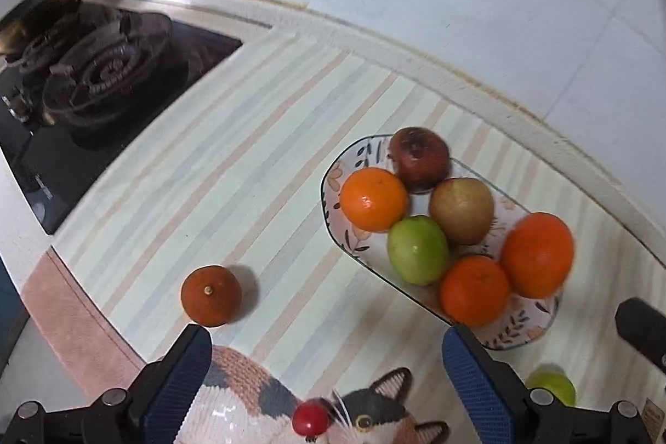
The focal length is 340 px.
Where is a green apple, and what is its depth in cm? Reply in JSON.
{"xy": [419, 254], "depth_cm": 27.1}
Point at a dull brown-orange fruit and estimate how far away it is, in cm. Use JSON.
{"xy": [211, 291], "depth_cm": 26.1}
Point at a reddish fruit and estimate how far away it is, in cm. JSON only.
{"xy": [312, 414], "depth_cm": 25.2}
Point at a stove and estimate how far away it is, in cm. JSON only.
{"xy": [90, 83], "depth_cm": 40.9}
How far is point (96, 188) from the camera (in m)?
0.359
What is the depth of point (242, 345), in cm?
29.7
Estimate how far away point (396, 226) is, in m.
0.285
